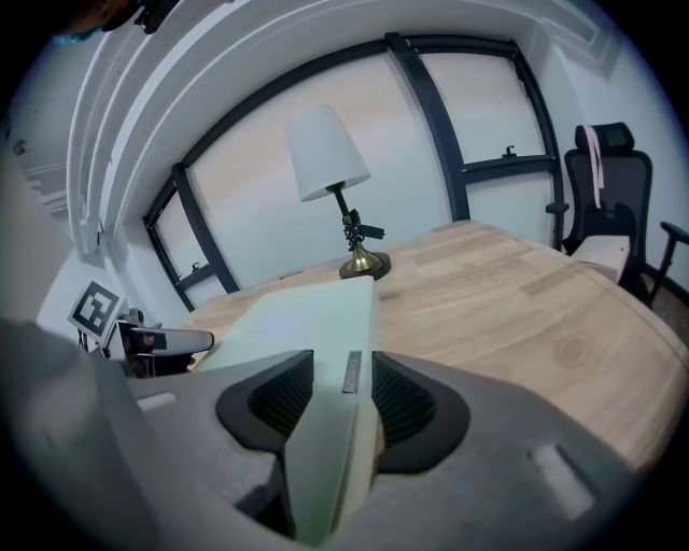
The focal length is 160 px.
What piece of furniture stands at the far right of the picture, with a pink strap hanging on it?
It is a black office chair.
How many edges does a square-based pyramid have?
Eight edges
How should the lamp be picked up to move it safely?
Hold it upright by its sturdy base or stem rather than by the shade.
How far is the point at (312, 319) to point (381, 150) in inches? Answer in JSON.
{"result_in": 34.1}
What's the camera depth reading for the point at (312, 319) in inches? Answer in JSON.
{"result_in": 7.0}
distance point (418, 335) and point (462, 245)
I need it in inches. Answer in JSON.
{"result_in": 11.0}
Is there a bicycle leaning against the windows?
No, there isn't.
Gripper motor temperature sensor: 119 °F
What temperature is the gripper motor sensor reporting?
The gripper motor sensor is reporting 119 °F.
